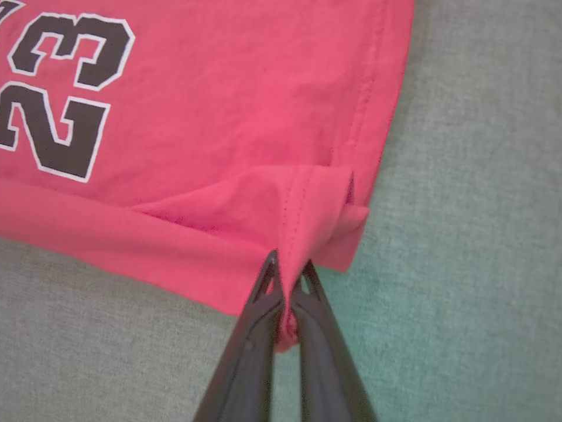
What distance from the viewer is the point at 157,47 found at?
0.552 feet

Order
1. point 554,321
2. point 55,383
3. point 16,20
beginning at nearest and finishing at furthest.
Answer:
point 554,321 < point 55,383 < point 16,20

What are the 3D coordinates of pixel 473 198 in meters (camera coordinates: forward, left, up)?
(0.134, -0.091, 0.006)

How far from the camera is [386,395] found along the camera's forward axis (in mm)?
130

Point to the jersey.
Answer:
(83, 234)

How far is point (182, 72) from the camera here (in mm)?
162

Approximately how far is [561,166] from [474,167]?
1.55 inches

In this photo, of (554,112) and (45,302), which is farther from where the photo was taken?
(45,302)

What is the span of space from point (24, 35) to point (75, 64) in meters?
0.05

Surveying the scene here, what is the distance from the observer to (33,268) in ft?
0.55

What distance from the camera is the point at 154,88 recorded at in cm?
16.2

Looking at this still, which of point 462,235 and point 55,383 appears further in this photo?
point 55,383

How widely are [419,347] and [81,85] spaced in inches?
9.05

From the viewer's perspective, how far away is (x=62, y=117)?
16.7 centimetres

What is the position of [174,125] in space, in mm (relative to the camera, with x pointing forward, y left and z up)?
(155, 55, 45)

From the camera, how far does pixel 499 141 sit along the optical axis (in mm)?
136

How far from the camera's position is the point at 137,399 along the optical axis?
0.15 meters

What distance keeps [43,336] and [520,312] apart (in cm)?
25.4
